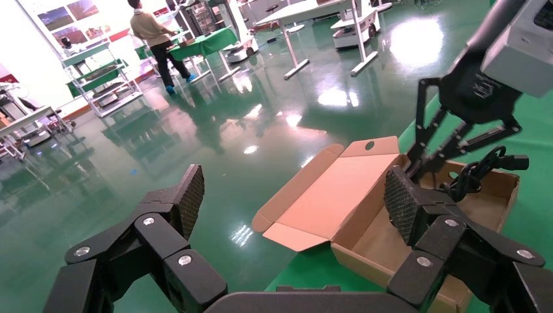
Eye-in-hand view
<question>How far back from the lens is the spot at pixel [357, 147]? Reply in plain English.</question>
<answer>It's roughly 71.2 cm from the lens.</answer>
<question>Find the depth of the spot at pixel [492, 190]. Reply in plain English.</question>
<answer>Looks like 48.8 cm.</answer>
<question>Depth estimate for the spot at pixel [302, 16], please. Reply in plain English.</question>
<answer>Close to 381.2 cm.</answer>
<question>The spot at pixel [351, 274] or the spot at pixel [291, 18], which one's closer? Reply in plain English.</question>
<answer>That would be the spot at pixel [351, 274].</answer>
<question>Checking: how far is the spot at pixel [488, 222] from my camera right now? Reply in plain English.</question>
<answer>I'd estimate 46.3 cm.</answer>
<question>Please report the distance between the lens and the spot at pixel [365, 229]. Reply in plain English.</question>
<answer>Its depth is about 52.1 cm.</answer>
<question>Estimate how far the spot at pixel [357, 147] lies from the spot at pixel [492, 190] in the physical scene. Reply in plain English.</question>
<answer>Just about 29.4 cm.</answer>
